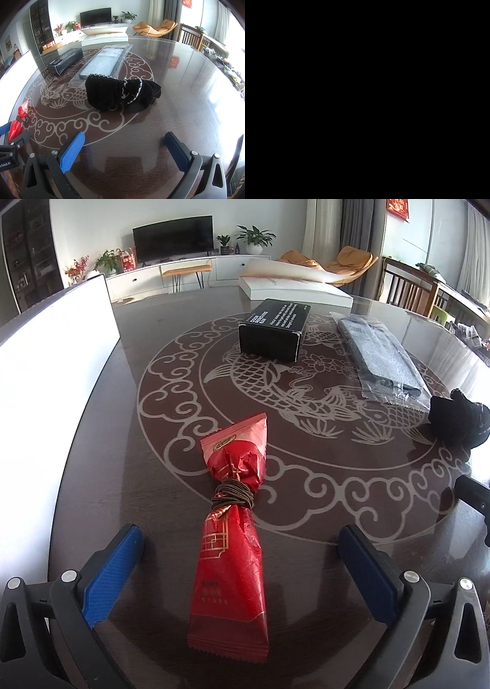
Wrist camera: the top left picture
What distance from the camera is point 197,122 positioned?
4.87 inches

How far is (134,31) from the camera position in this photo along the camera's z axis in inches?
79.94

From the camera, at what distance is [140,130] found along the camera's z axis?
121 millimetres

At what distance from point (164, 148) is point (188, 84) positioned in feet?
0.53

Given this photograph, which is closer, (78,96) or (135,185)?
(135,185)

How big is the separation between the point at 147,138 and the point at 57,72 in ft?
0.80

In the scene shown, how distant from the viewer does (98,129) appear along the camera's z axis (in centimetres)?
12.1

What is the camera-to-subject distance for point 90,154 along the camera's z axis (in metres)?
0.10

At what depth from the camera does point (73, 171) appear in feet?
0.28

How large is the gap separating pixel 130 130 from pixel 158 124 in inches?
1.61

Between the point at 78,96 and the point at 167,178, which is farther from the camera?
the point at 78,96

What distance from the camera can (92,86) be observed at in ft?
0.35

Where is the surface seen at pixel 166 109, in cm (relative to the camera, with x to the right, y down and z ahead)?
(6.8, 0.7, 14.0)

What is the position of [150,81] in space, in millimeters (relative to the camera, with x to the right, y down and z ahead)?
(37, -32, 122)

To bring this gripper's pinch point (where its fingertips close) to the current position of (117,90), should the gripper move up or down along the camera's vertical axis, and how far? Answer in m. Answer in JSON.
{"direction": "up", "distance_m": 0.053}

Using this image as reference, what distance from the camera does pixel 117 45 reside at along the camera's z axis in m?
0.26

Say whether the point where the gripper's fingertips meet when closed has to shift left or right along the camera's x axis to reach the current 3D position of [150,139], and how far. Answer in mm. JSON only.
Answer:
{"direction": "right", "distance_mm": 34}

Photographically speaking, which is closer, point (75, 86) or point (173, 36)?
point (75, 86)

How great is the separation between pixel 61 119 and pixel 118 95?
10.2 centimetres

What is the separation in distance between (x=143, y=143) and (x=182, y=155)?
54 millimetres

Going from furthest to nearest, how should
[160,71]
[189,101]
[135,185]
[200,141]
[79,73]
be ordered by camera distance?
[160,71] > [79,73] > [189,101] > [200,141] > [135,185]

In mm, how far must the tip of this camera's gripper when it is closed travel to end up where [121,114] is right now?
25

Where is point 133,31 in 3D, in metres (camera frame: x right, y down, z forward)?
(0.268, -2.032, 2.025)

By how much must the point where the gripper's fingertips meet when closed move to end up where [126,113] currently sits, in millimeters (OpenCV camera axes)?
(3, -24, 7)

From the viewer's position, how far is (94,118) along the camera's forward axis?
0.13 m

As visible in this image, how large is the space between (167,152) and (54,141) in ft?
0.53

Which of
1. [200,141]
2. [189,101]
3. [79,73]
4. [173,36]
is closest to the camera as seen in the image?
[200,141]
